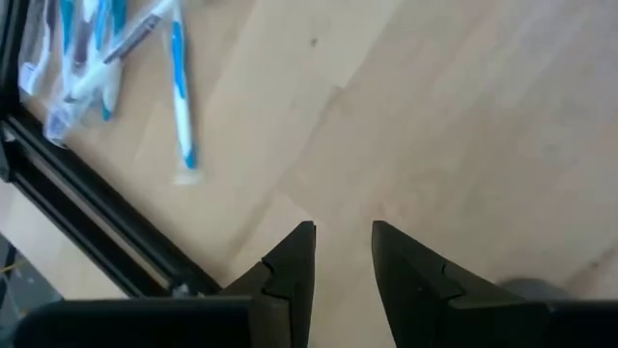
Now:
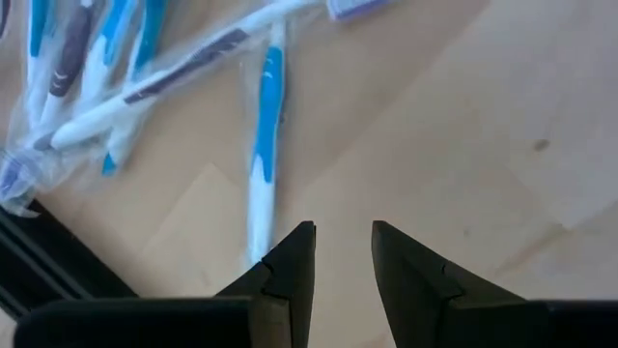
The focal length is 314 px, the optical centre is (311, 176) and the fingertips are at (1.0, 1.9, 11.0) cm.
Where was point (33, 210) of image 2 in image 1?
[64, 146]
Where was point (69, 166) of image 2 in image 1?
[84, 113]
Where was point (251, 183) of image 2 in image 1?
[176, 104]
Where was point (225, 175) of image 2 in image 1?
[164, 105]
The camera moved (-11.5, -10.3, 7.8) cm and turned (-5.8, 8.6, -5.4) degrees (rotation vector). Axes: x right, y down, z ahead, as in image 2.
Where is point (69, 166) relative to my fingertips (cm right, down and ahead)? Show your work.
Match in image 1: (84, 113)
Lens distortion: small
Corrected for the turn = (84, 113) rotated by (5.8, -8.6, 5.4) degrees = (4, 40)
Shift in y = 40 - 166 = -126 px
Pixels from centre = 40 - 176 = -136 px
Depth = (focal length · move down - pixels from centre · move ahead) / shift = (314 · (-10.3) - (-136) · 7.8) / (-126) = (-3234.2 - (-1060.8)) / (-126) = -2173.4 / (-126) = 17.2 cm
Right of the camera ≈ -13.5 cm
Down from the camera ≈ -0.6 cm
From the fingertips = (right, down, depth) - fingertips = (-13.5, -0.6, 17.2) - (1.0, 1.9, 11.0) = (-14.5, -2.5, 6.2) cm
Would closing now pinch that exact spot? no
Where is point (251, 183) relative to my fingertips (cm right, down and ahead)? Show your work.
Match in image 1: (176, 104)
Lens distortion: small
Corrected for the turn = (176, 104) rotated by (5.8, -8.6, 5.4) degrees = (120, 46)
Shift in y = 46 - 183 = -137 px
Pixels from centre = 46 - 176 = -130 px
Depth = (focal length · move down - pixels from centre · move ahead) / shift = (314 · (-10.3) - (-130) · 7.8) / (-137) = (-3234.2 - (-1014)) / (-137) = -2220.2 / (-137) = 16.2 cm
Right of the camera = (x - centre x) · depth / focal length = (251 - 311) · 16.2 / 314 = -3.1 cm
Down from the camera = (y - centre y) · depth / focal length = (183 - 176) · 16.2 / 314 = 0.4 cm
From the fingertips = (right, down, depth) - fingertips = (-3.1, 0.4, 16.2) - (1.0, 1.9, 11.0) = (-4.1, -1.5, 5.2) cm
Would closing now pinch that exact spot? no
